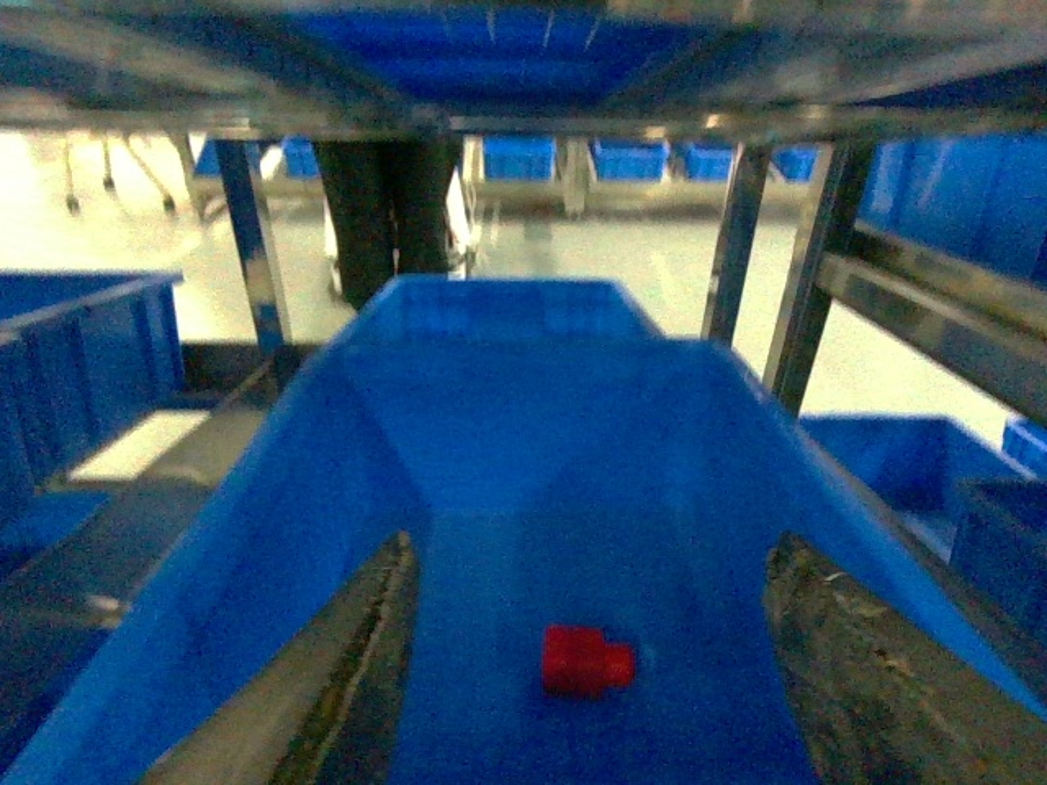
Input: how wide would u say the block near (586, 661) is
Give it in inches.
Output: 1.6 in
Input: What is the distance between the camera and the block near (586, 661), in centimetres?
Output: 41.0 cm
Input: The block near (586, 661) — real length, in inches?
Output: 2.4 in
